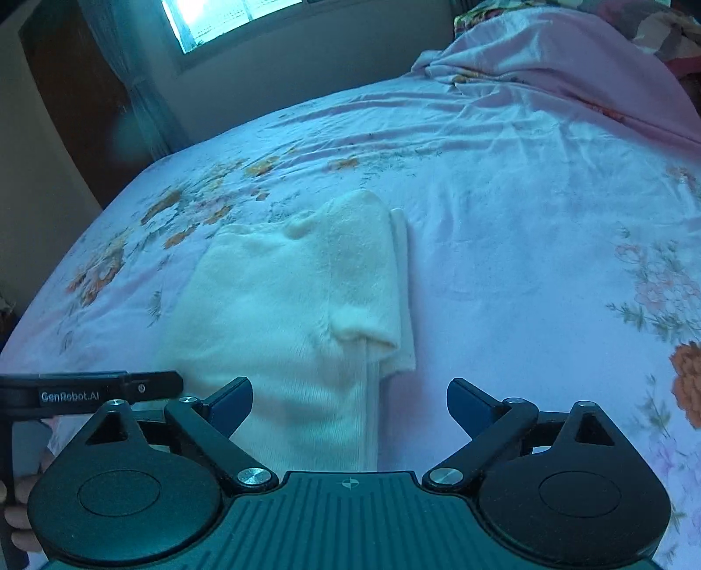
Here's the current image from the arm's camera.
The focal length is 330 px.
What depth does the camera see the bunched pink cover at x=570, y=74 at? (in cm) 35.4
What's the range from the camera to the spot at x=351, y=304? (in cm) 21.8
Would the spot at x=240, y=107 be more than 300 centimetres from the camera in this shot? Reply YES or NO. NO
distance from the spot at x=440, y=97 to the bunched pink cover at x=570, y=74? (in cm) 28.2
